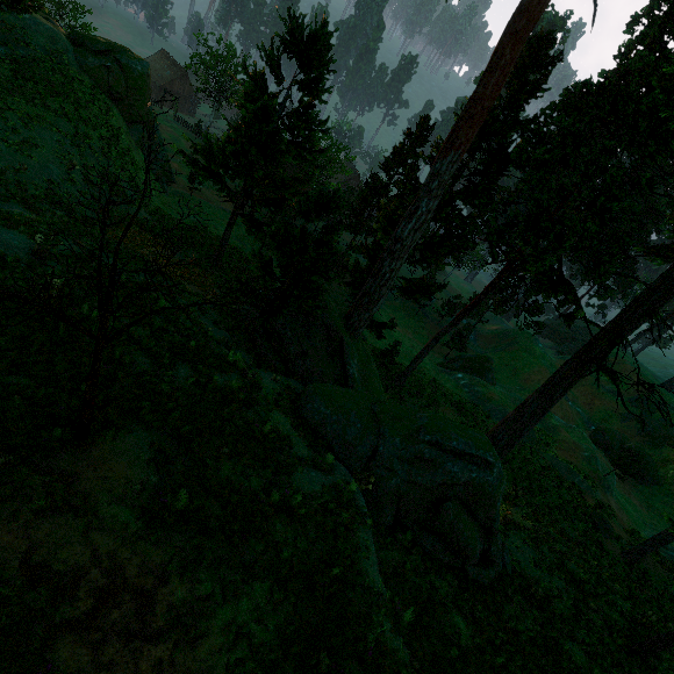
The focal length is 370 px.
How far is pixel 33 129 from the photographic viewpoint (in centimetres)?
2173

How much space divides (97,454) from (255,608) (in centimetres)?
369

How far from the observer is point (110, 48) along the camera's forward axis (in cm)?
3003

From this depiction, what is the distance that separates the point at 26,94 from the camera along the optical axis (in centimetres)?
2294

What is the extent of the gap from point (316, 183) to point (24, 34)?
3698 centimetres

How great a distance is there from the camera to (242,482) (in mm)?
7946

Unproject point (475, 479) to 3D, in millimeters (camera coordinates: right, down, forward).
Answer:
(4819, 4929, 12881)

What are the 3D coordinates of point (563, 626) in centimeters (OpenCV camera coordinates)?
(819, 1049, 1348)

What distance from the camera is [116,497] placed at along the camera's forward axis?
6.05 m

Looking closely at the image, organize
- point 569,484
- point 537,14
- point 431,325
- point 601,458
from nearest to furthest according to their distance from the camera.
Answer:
point 537,14
point 569,484
point 601,458
point 431,325

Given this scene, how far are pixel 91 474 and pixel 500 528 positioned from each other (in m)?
18.7

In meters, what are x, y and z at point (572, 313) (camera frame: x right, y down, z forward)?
(15.92, -1.60, 25.19)

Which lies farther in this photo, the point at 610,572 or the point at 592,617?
the point at 610,572

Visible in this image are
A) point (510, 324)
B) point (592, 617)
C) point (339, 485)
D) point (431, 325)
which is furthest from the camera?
point (510, 324)

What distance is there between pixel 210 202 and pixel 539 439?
45.8 metres

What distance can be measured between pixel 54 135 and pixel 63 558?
2786 cm

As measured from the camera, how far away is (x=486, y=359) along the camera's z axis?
43.0 m

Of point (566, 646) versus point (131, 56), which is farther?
point (131, 56)

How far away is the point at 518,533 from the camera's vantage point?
19433 millimetres

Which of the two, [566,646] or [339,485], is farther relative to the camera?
[566,646]

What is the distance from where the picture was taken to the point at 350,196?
6621 cm

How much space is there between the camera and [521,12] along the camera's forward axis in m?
16.1

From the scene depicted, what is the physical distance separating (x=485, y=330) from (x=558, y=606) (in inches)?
2251
